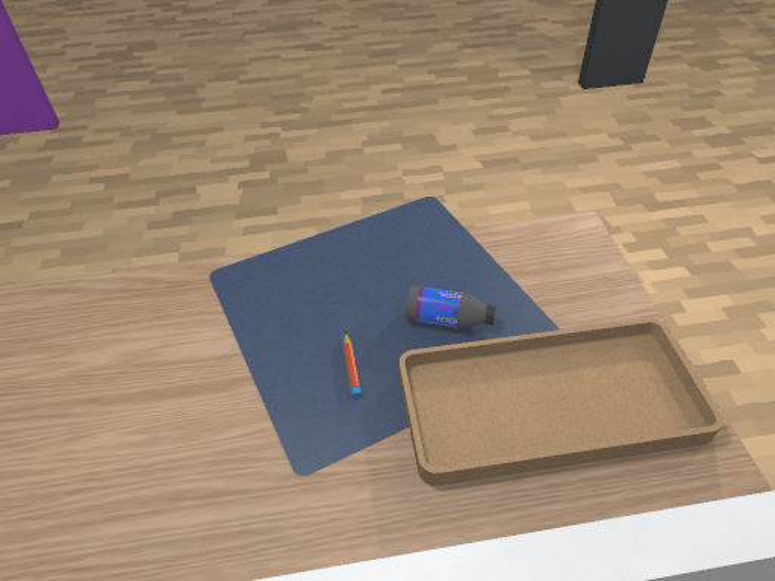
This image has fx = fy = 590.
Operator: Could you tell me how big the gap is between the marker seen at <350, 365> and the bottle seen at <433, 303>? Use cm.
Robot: 9.1
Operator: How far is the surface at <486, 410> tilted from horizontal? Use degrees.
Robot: 0
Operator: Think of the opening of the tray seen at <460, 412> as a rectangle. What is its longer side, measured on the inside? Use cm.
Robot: 37.4
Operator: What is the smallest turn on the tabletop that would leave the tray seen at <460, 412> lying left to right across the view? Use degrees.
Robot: 8
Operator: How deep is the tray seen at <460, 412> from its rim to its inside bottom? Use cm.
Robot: 2.6
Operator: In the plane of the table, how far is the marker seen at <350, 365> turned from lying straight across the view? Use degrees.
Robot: 79
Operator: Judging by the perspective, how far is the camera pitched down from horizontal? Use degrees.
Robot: 46
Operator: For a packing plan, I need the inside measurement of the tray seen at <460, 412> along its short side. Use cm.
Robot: 17.2
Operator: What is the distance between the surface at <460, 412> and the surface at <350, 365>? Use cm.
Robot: 16.9
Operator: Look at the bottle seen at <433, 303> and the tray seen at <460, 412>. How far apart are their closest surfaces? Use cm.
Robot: 3.5
